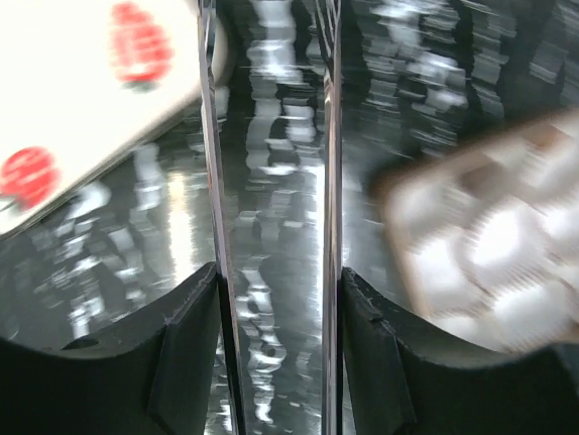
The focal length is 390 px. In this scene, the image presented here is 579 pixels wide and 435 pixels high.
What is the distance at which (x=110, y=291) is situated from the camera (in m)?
0.337

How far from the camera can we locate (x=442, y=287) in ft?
1.083

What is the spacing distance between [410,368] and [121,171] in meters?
0.304

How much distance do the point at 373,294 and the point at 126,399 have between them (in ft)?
0.237

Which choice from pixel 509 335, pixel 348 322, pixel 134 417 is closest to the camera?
pixel 134 417

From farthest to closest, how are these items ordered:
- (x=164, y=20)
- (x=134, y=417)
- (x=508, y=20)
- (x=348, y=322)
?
(x=508, y=20), (x=164, y=20), (x=348, y=322), (x=134, y=417)

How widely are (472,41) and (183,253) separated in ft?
0.967

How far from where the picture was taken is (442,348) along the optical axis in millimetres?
74

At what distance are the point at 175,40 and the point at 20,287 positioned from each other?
0.244 m

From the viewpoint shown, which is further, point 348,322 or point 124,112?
point 124,112

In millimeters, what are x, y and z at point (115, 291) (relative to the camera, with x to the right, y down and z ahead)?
(-151, 64, 338)

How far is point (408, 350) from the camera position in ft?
0.234

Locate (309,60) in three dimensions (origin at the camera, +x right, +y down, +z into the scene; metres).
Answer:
(0.015, -0.124, 0.313)

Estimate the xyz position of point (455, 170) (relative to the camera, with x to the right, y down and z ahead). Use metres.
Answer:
(0.134, -0.038, 0.319)

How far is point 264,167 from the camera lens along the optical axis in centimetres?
32.6

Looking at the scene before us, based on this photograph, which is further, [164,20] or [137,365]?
[164,20]

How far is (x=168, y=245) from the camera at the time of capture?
1.093 feet

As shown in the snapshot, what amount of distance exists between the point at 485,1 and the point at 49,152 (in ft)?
1.199

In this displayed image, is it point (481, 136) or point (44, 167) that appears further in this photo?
point (481, 136)

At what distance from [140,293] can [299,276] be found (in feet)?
0.456

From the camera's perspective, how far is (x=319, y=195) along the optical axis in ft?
1.094

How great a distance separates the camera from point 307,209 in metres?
0.335

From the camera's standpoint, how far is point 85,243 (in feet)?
1.077
